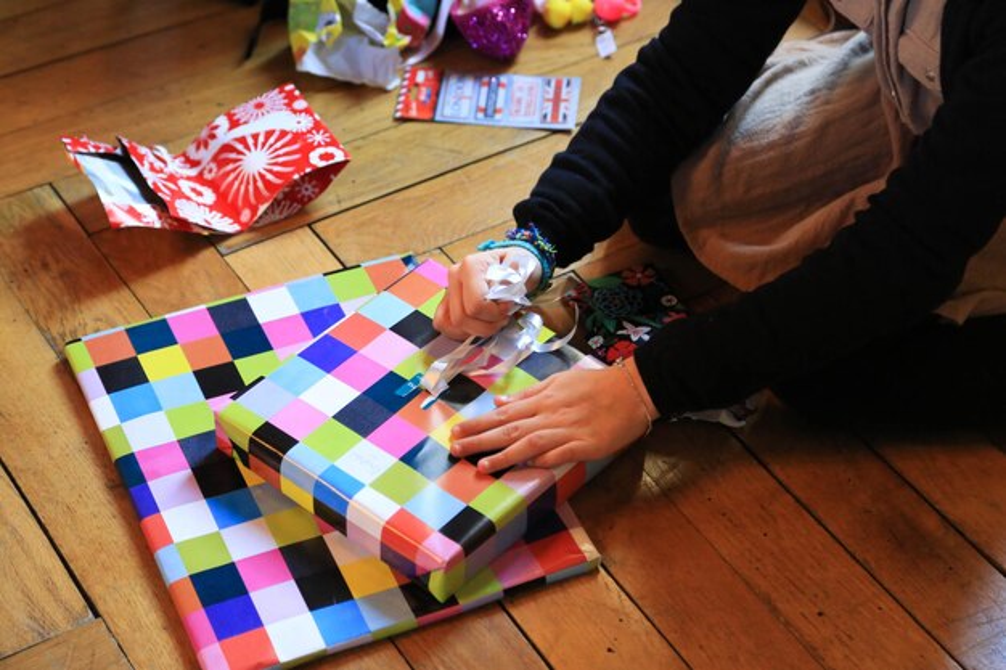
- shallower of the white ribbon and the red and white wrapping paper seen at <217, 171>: the white ribbon
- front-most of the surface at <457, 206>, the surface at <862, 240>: the surface at <862, 240>
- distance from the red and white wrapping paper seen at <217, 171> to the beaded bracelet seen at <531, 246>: 1.2 ft
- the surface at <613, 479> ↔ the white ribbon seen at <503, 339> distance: 0.5 ft
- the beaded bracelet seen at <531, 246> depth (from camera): 5.6 ft
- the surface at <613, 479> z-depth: 5.4 ft
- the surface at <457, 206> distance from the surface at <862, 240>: 1.6 ft
